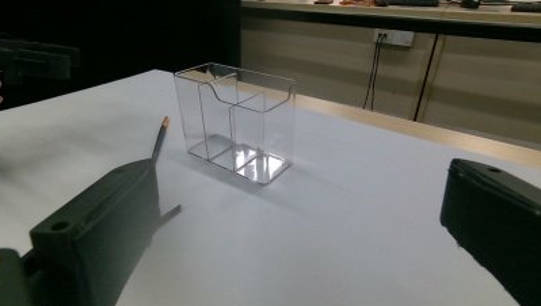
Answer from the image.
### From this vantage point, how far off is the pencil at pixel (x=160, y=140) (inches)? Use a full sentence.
Measured from the camera, the pencil at pixel (x=160, y=140) is 15.6 inches away.

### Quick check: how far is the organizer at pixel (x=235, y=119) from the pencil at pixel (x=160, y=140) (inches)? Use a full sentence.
The direct distance between the organizer at pixel (x=235, y=119) and the pencil at pixel (x=160, y=140) works out to 6.0 inches.

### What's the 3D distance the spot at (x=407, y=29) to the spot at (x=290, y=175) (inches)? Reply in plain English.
Straight-line distance, the spot at (x=407, y=29) to the spot at (x=290, y=175): 36.2 inches.

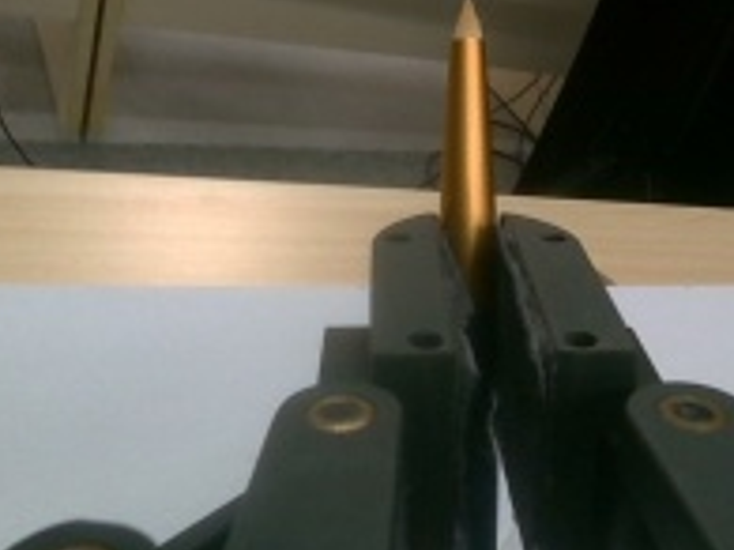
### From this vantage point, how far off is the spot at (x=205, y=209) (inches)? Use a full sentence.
Measured from the camera, the spot at (x=205, y=209) is 15.5 inches away.

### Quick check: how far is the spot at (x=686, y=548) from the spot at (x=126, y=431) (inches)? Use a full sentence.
The direct distance between the spot at (x=686, y=548) and the spot at (x=126, y=431) works out to 8.9 inches.

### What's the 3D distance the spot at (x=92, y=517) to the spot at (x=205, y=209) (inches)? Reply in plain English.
Straight-line distance, the spot at (x=92, y=517) to the spot at (x=205, y=209): 7.4 inches.

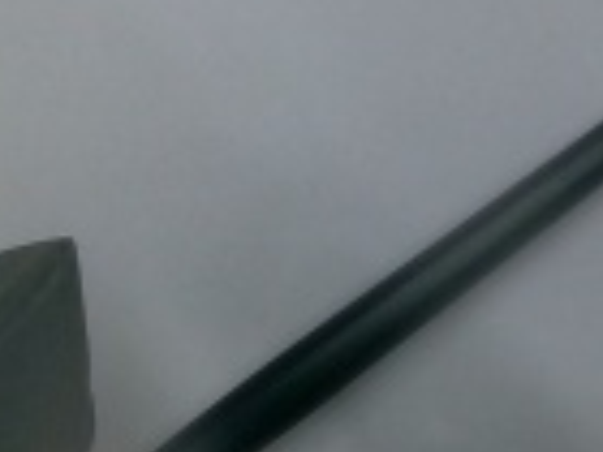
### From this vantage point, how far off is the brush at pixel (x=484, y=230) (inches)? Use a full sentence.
Measured from the camera, the brush at pixel (x=484, y=230) is 4.8 inches away.

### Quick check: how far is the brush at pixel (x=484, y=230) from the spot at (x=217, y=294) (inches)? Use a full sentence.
The direct distance between the brush at pixel (x=484, y=230) and the spot at (x=217, y=294) works out to 1.4 inches.

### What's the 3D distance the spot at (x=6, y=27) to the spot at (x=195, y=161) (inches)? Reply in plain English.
Straight-line distance, the spot at (x=6, y=27) to the spot at (x=195, y=161): 1.4 inches.

